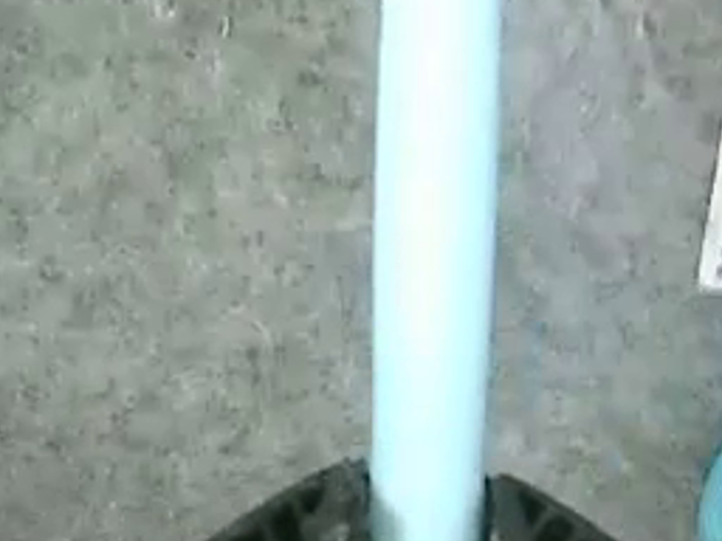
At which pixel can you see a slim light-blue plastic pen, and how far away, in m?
[435,57], 0.114 m

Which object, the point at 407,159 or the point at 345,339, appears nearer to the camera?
the point at 407,159

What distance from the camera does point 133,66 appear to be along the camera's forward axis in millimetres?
217

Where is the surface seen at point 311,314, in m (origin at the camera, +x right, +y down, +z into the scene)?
(-0.008, 0.008, 0.222)

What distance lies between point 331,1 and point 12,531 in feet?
0.347

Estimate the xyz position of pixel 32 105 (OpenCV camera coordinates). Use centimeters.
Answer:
(-5.3, -2.7, 21.8)

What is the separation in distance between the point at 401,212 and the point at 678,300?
12.0cm

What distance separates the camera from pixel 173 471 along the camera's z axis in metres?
0.226

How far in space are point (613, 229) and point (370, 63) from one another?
0.051 meters

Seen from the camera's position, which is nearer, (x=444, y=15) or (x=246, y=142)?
(x=444, y=15)

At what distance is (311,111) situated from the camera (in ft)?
0.715

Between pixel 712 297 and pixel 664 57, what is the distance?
1.71 inches

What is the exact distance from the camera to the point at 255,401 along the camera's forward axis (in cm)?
22.4

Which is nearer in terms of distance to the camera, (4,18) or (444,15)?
(444,15)

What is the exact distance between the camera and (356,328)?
0.731 ft

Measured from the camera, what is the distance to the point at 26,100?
218mm

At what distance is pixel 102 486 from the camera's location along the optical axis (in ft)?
0.740

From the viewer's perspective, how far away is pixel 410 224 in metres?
0.116
